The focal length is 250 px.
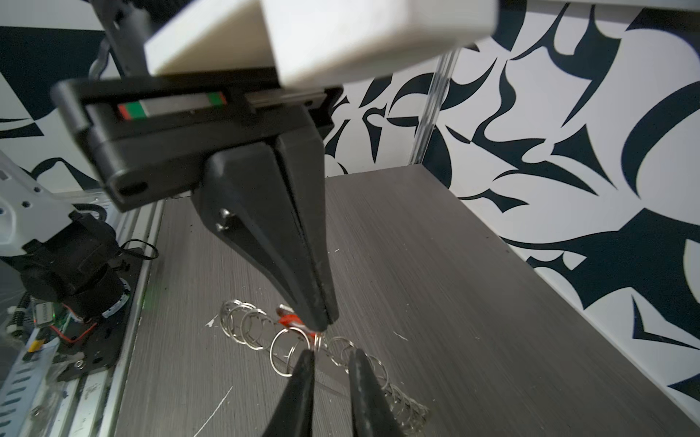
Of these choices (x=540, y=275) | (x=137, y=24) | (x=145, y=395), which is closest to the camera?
(x=137, y=24)

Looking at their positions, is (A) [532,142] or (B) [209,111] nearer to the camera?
(B) [209,111]

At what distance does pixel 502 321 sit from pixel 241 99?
0.494 metres

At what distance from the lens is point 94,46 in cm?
42.8

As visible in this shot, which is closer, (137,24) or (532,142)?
(137,24)

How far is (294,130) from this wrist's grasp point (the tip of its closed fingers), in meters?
0.085

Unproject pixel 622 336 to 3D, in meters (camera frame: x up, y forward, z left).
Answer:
(-0.180, 0.412, -0.486)

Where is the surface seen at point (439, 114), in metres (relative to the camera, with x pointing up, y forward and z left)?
(0.295, 0.719, -0.309)

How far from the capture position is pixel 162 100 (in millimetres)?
75

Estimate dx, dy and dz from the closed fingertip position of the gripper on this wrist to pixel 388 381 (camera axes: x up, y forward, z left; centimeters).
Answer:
(-14.4, 22.4, -7.2)

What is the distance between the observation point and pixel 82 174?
53.8cm

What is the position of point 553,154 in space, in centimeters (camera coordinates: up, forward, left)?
(12.2, 47.1, -42.3)

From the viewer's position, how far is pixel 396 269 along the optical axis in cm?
47.1

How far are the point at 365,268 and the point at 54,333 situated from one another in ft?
1.463

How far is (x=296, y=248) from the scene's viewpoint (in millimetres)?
96

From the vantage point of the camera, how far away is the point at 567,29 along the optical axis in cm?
42.3

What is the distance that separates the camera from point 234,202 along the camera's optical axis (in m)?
0.083

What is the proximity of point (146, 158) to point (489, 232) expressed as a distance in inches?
25.58

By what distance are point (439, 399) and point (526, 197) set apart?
0.435m

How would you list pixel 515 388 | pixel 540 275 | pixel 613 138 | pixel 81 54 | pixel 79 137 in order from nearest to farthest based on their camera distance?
pixel 79 137, pixel 515 388, pixel 613 138, pixel 81 54, pixel 540 275

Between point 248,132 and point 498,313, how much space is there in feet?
1.618

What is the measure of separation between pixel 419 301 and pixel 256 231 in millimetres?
400

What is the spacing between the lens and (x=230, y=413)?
0.298 m

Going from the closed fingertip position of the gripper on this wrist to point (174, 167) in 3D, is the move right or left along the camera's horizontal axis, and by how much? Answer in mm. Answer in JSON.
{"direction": "left", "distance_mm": 49}

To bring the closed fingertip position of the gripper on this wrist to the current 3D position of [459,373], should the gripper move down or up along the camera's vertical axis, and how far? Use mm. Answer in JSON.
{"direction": "down", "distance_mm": 153}

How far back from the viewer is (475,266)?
1.615ft

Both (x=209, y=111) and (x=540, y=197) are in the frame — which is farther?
(x=540, y=197)
